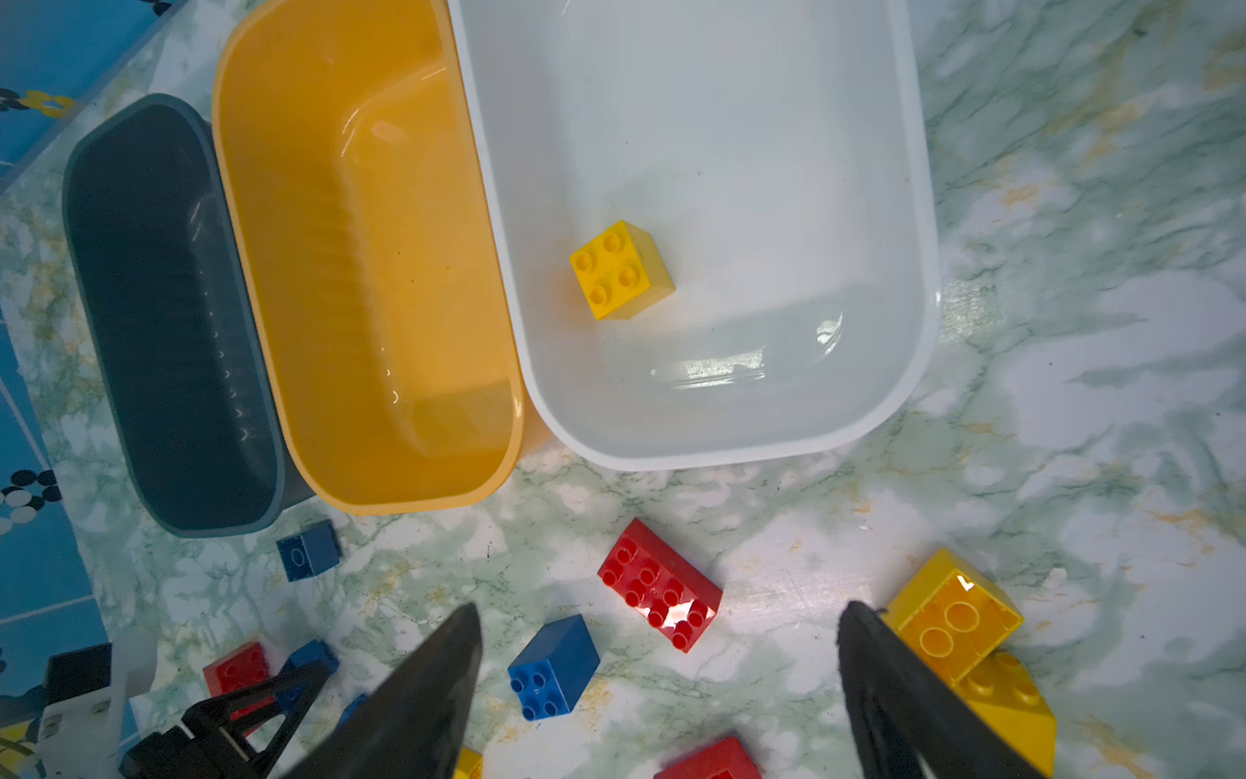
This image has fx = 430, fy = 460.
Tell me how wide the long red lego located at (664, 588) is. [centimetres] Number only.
3.7

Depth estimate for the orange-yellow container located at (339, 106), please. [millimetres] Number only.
269

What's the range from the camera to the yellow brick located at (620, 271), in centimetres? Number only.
19.5

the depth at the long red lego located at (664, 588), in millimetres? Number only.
233

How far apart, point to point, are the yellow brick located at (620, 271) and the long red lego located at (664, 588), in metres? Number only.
0.156

